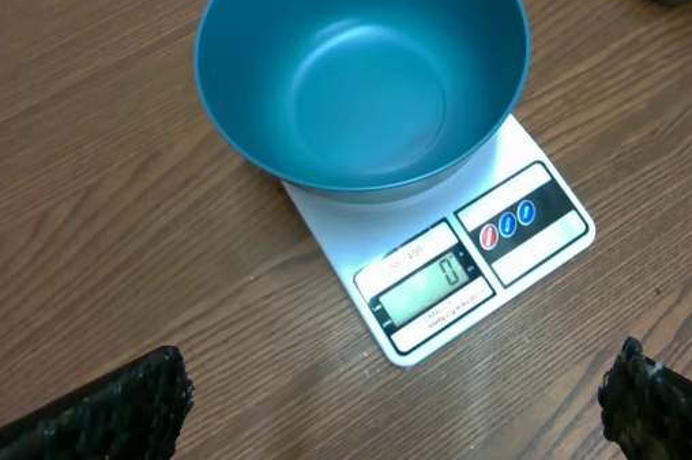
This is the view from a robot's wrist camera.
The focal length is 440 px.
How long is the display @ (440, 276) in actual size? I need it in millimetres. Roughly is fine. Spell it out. Fifty-one millimetres.
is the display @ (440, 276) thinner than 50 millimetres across Yes.
